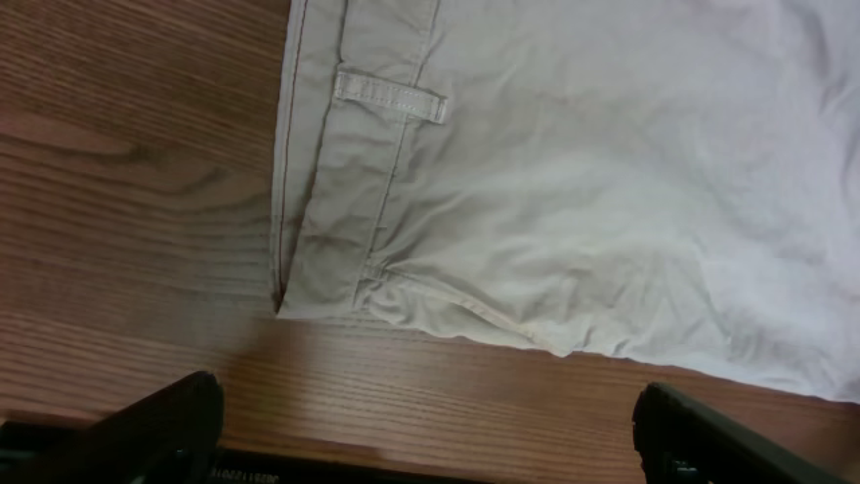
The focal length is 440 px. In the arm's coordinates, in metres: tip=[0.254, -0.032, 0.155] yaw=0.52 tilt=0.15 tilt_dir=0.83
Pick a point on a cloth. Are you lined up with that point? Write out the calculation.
Cloth: at (566, 187)
Where the gripper would land: (392, 192)
Gap right in the image ≈ 0.098 m
Gap up in the image ≈ -0.001 m
Image right, in the arm's axes = (cos(yaw), sin(yaw)) = (cos(0.52), sin(0.52)) = (0.868, 0.497)
Image up, in the arm's axes = (-sin(yaw), cos(yaw)) = (-0.497, 0.868)
Move = gap right × image right + gap up × image up = 0.098 × (0.868, 0.497) + (-0.001) × (-0.497, 0.868) = (0.086, 0.048) m
Goal = tip + move = (0.254, -0.032) + (0.086, 0.048) = (0.340, 0.016) m
Length of the move = √(0.086² + 0.048²) = 0.098 m
Lined up (within 0.02 m)? 0.098 ≥ 0.02, so no
